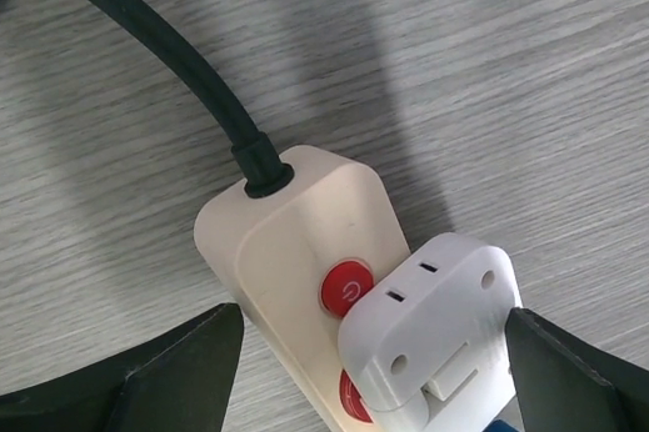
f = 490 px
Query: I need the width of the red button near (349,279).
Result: 15 mm.
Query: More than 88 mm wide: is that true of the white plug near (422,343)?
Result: No.
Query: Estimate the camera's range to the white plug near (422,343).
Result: 128 mm.
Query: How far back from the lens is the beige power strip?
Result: 115 mm.
